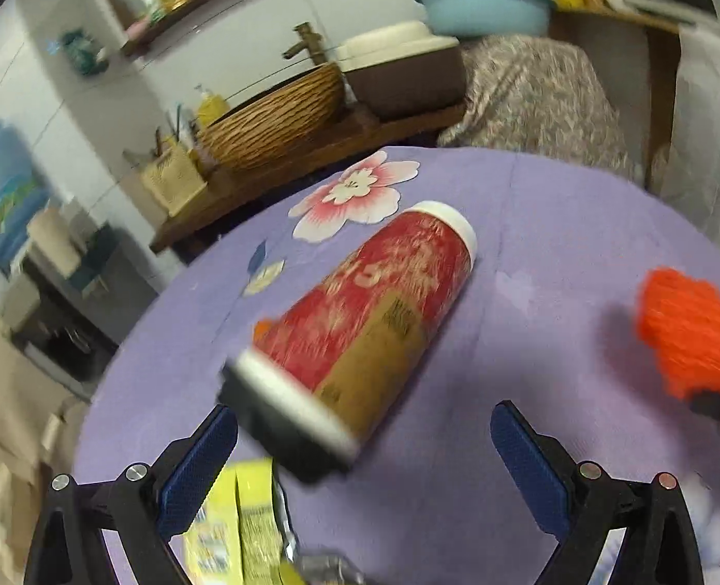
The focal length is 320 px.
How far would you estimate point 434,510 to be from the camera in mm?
136

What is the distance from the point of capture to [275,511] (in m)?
0.16

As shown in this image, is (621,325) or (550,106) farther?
(550,106)

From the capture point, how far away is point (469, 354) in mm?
188

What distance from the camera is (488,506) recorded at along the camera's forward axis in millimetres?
127

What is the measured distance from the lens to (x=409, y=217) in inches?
7.66

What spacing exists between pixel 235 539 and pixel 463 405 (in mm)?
169

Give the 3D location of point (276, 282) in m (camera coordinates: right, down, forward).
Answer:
(-0.077, -0.009, 0.289)

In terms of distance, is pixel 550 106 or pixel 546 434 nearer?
pixel 546 434

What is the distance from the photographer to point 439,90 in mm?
489

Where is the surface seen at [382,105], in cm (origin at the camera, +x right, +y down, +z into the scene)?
(4.0, -35.1, 52.3)

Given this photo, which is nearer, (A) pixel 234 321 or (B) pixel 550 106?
(A) pixel 234 321

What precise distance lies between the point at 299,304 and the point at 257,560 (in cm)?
15.9

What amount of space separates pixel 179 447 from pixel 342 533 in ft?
0.39

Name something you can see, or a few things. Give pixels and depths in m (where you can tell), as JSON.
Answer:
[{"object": "torn yellow snack wrapper", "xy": [249, 548], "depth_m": 0.139}, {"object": "net", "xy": [694, 338]}]

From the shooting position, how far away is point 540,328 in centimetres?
18.0

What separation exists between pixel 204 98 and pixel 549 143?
955 millimetres

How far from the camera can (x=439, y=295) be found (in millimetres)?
173
